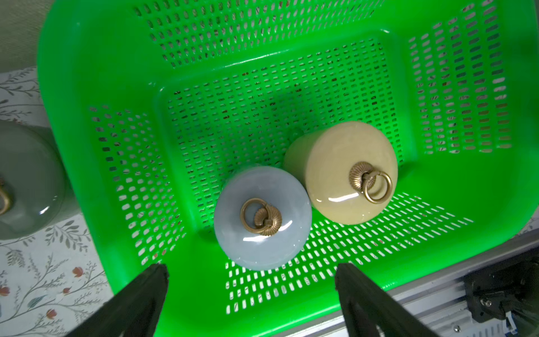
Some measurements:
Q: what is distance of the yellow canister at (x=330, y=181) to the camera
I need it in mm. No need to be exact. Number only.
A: 149
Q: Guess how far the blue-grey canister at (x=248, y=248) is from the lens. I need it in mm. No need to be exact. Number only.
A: 141
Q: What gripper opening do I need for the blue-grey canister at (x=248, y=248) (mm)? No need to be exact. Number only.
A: 74
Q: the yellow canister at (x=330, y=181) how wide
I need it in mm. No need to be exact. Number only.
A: 80
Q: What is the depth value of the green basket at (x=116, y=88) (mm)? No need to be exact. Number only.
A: 158
